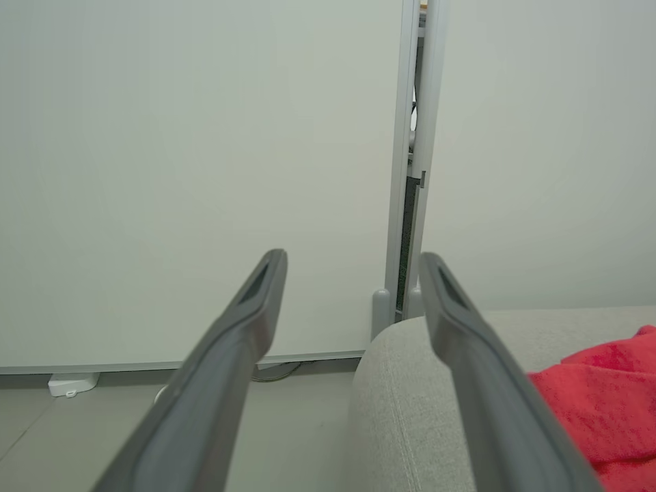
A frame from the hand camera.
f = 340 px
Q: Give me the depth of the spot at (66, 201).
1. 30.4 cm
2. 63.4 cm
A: 2.
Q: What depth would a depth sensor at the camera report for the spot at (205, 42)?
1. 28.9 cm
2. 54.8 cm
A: 2.
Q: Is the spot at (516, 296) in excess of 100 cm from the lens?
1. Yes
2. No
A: 2.
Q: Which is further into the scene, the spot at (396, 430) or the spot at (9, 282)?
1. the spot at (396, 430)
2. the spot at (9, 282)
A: 2.
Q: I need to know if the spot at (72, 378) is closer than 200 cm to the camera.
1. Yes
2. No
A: 1.
